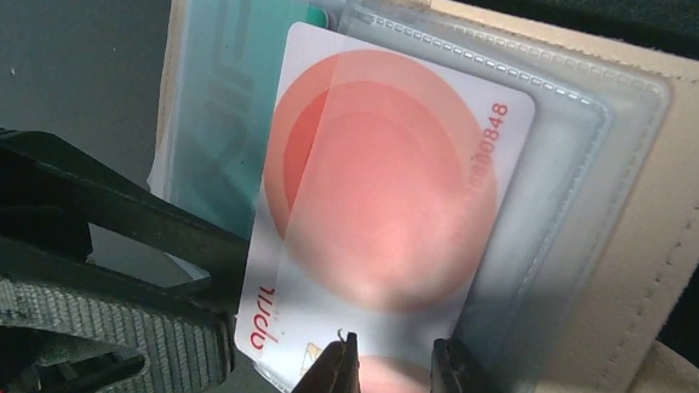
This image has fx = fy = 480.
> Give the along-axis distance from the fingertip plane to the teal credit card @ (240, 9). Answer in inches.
Close to 2.4 inches.
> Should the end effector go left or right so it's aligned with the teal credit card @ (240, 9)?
left
